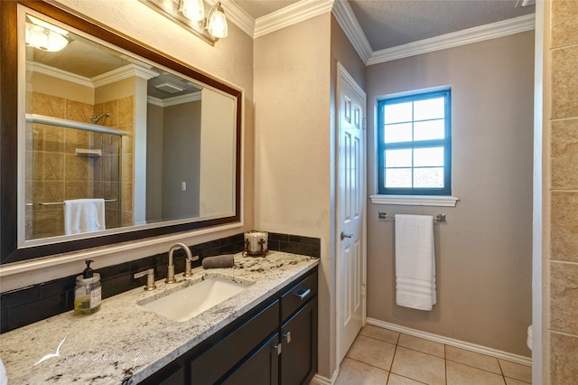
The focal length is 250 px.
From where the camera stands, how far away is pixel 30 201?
2.91 ft

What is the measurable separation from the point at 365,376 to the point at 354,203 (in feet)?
4.06

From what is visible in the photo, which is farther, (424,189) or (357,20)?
(424,189)

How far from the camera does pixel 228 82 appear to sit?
1.66 metres

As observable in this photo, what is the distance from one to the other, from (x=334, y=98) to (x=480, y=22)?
1304 mm

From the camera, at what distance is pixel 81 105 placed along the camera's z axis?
1027mm

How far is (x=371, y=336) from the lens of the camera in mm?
2215

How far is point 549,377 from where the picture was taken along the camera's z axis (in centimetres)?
79

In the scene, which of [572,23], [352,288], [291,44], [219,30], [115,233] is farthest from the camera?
[352,288]

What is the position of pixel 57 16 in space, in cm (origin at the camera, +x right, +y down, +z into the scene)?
(-86, -65, 94)

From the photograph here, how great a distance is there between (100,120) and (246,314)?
103 cm

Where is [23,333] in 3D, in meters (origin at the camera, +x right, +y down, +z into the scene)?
(-0.87, 0.46, 0.82)

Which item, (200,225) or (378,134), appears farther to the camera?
(378,134)

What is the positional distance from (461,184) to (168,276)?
86.8 inches

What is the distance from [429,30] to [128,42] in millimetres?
2095

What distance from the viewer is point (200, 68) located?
4.89 ft

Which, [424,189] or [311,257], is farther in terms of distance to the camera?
[424,189]

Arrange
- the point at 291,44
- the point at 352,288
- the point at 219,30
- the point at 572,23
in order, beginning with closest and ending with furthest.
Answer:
the point at 572,23, the point at 219,30, the point at 291,44, the point at 352,288

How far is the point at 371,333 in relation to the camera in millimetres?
2266

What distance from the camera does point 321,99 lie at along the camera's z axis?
1.63 meters

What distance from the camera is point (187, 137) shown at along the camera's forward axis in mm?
1470

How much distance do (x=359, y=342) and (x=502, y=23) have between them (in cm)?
272

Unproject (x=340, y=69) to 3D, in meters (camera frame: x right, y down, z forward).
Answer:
(0.36, -0.85, 1.73)
